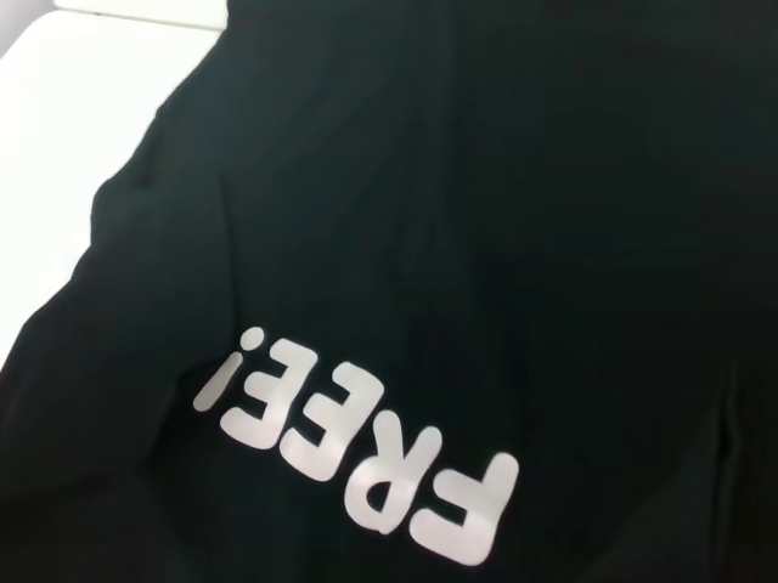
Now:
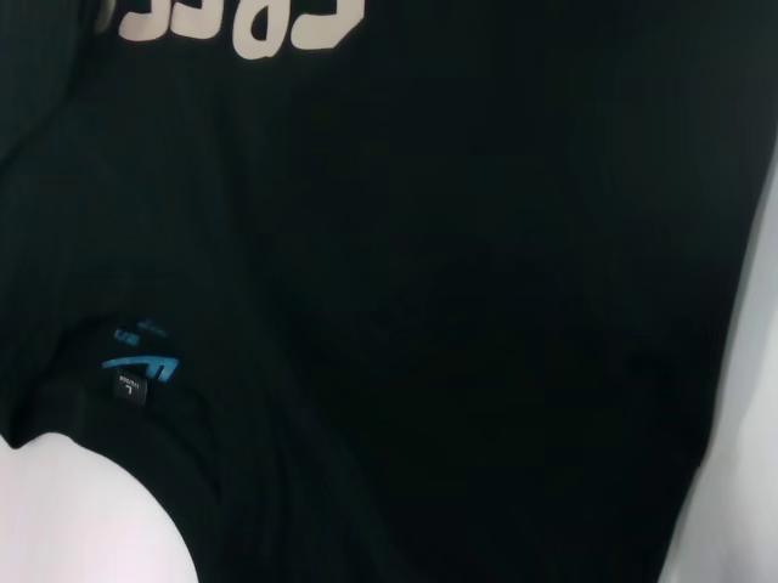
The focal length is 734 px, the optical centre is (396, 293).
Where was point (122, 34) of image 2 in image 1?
[222, 426]
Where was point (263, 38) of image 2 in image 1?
[378, 509]
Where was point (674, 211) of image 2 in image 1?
out of view
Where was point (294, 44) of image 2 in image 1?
[413, 535]
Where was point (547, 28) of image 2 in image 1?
out of view
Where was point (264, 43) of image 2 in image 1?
[379, 515]
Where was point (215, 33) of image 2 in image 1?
[327, 479]
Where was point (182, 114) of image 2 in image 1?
[269, 548]
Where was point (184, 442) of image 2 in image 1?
out of view
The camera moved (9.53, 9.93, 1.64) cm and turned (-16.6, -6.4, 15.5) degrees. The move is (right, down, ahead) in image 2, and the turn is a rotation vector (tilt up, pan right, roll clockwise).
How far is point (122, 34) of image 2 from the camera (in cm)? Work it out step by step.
In image 1: (222, 426)
Lens distortion: small
With the camera's turn undone = (222, 426) rotated by (16.6, 6.4, -15.5) degrees = (320, 243)
Parallax in y = 243 − 34 = 209 px
Pixels from centre = 243 − 293 = -50 px
Depth = (focal length × move down − pixels from centre × move ahead) ÷ parallax = (734 × 9.93 − (-50) × 1.64) ÷ 209 = (7288.62 − (-82)) ÷ 209 = 7370.62 ÷ 209 = 35.3 cm
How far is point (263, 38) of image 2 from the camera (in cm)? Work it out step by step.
In image 1: (378, 509)
Lens distortion: small
With the camera's turn undone = (378, 509) rotated by (16.6, 6.4, -15.5) degrees = (487, 280)
Parallax in y = 280 − 38 = 242 px
Pixels from centre = 280 − 293 = -13 px
Depth = (focal length × move down − pixels from centre × move ahead) ÷ parallax = (734 × 9.93 − (-13) × 1.64) ÷ 242 = (7288.62 − (-21.32)) ÷ 242 = 7309.94 ÷ 242 = 30.2 cm
